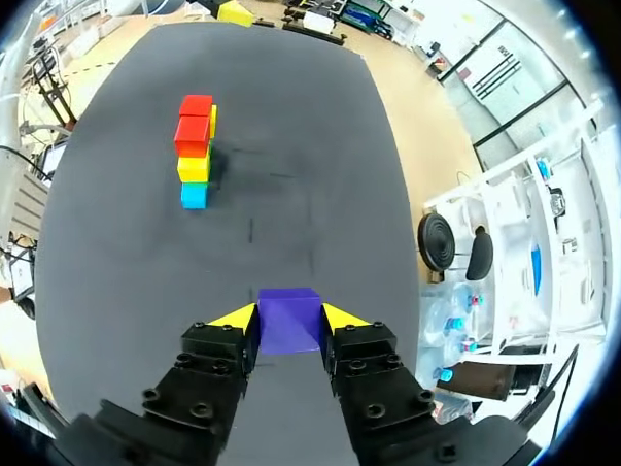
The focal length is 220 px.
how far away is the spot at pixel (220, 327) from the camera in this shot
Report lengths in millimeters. 80
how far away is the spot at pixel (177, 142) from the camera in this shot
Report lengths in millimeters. 155
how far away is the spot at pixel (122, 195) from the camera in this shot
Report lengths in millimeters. 216
